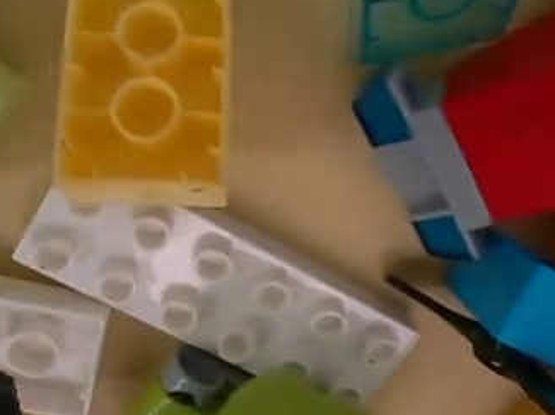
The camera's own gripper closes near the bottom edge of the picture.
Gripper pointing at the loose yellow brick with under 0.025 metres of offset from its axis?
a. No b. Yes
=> a. No
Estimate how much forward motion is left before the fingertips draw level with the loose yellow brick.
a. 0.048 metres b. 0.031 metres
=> a. 0.048 metres
